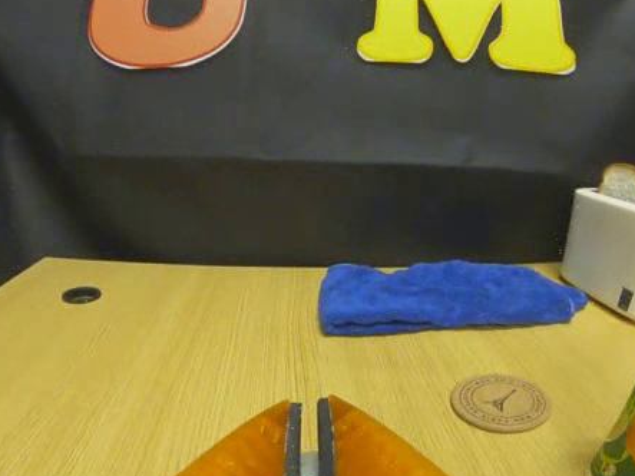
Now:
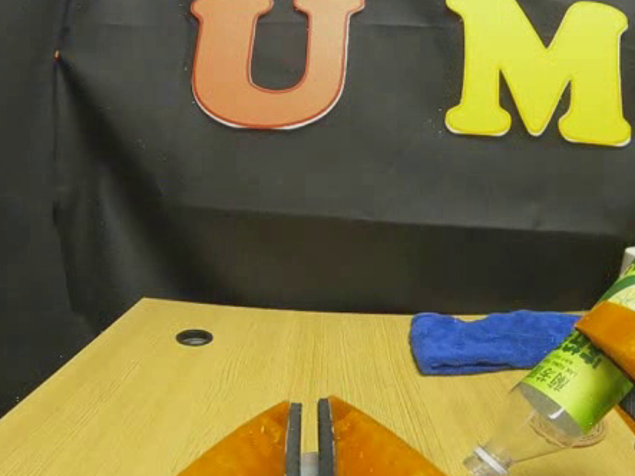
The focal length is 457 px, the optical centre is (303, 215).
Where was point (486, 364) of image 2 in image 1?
[402, 323]
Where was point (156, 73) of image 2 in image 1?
[56, 23]
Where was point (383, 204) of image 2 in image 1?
[288, 142]
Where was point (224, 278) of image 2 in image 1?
[127, 231]
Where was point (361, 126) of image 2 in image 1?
[265, 59]
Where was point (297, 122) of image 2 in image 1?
[194, 58]
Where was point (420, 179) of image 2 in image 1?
[329, 113]
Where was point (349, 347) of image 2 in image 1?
[250, 304]
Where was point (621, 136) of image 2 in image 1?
[563, 64]
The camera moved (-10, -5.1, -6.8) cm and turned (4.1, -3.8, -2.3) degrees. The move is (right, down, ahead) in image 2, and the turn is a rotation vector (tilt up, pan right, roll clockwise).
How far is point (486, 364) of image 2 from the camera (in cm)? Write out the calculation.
Match in image 1: (402, 323)
Lens distortion: too large to triangulate
Depth ≈ 52.4 cm
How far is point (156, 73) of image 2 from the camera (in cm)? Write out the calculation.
Match in image 1: (56, 23)
Lens distortion: too large to triangulate
Depth ≈ 75.2 cm
